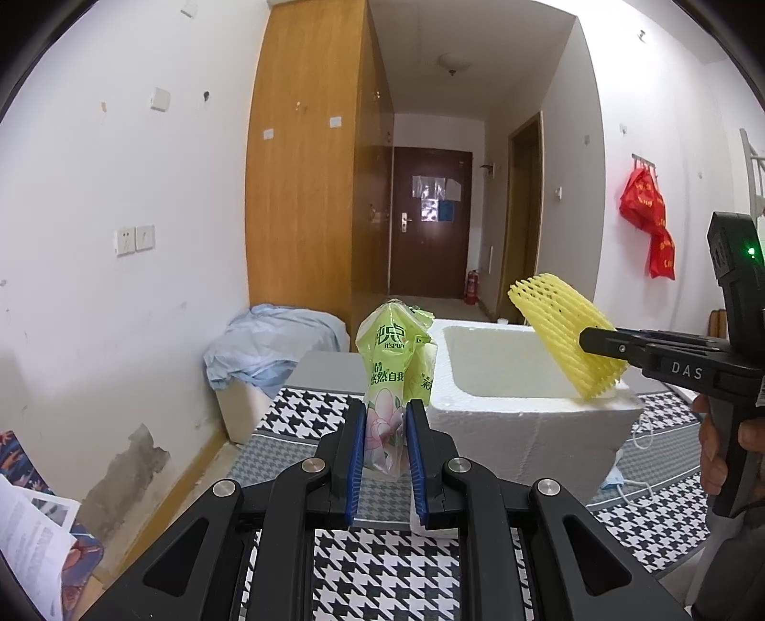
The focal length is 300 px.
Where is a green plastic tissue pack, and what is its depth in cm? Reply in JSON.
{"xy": [390, 363], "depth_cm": 11.8}
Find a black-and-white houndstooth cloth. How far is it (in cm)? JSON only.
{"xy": [411, 573], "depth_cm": 19.4}
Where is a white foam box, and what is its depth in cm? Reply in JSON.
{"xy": [536, 416], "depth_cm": 16.6}
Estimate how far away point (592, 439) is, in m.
0.169
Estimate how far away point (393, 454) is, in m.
0.108
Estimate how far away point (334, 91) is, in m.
1.089
